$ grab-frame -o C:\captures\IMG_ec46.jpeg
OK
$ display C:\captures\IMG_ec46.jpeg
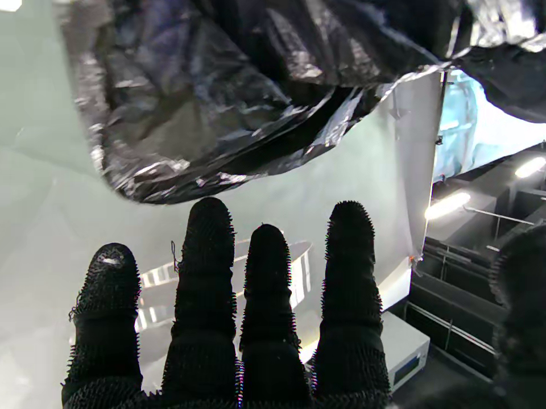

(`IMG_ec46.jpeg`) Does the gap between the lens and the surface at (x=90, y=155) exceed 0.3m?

yes

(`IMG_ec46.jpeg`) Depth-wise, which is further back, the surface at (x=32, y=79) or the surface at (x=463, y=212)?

the surface at (x=463, y=212)

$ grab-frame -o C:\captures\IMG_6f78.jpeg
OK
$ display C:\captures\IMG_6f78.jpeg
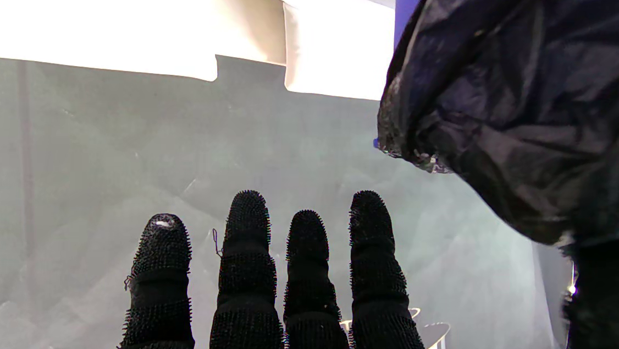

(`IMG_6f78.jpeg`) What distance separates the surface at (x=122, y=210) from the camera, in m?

Estimated at 0.40m.

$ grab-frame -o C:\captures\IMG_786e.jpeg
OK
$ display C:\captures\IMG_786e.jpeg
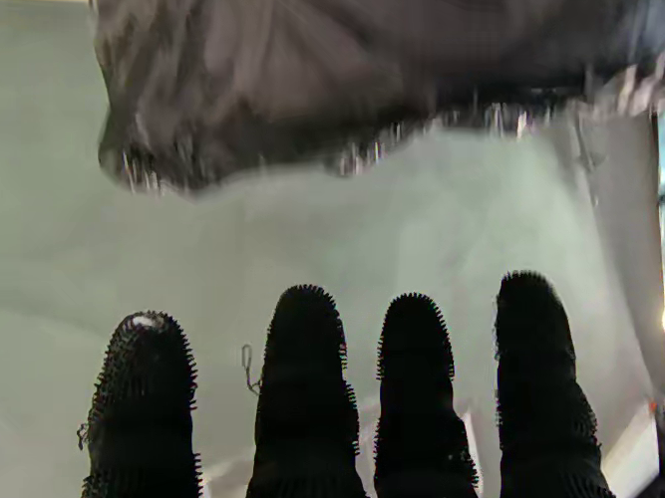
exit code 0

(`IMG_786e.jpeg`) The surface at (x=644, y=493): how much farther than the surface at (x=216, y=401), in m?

The gap is 2.21m.

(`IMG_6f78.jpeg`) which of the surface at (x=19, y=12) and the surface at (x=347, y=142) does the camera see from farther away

The surface at (x=347, y=142), by depth.

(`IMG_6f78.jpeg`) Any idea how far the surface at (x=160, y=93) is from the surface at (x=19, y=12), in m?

Straight line: 0.17m.

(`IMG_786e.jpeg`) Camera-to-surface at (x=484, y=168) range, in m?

That's 0.84m.

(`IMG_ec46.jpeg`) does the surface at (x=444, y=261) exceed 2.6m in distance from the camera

yes

